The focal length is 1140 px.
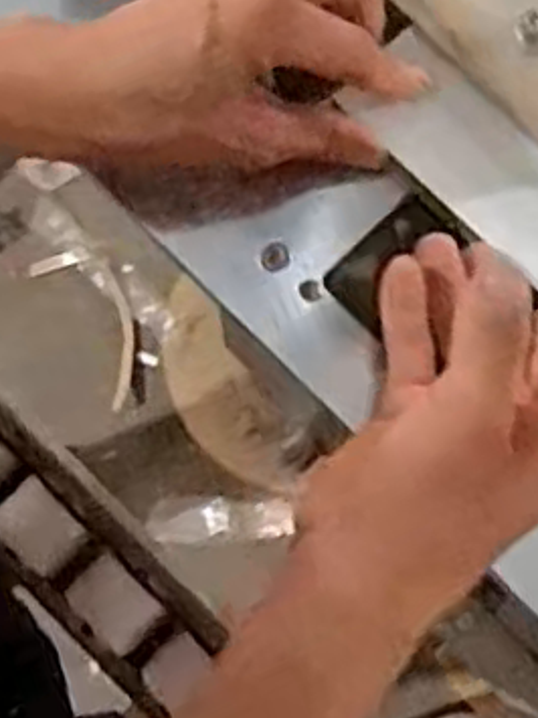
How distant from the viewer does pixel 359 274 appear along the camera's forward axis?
1.491 feet

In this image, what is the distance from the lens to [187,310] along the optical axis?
1351 millimetres

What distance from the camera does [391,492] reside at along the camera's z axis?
34.1 cm

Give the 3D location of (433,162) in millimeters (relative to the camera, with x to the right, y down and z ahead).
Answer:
(67, -80, 455)

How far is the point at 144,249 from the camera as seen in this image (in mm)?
1357

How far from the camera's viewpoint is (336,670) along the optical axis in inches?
13.25

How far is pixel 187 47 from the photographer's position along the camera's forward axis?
1.297ft

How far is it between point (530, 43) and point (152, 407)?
3.146 feet

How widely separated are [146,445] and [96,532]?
89.7cm

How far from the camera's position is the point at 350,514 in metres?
0.348

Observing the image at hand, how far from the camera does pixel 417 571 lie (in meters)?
0.328

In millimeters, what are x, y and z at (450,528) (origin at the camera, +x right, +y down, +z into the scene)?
(52, 48, 329)

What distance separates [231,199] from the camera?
18.18 inches

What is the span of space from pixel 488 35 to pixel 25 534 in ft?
0.875

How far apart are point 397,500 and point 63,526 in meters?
0.164

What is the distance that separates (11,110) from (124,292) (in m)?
0.967

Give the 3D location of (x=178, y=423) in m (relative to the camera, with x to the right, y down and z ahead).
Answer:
(-0.104, 0.074, 1.342)

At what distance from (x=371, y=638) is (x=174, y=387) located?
102.5 cm
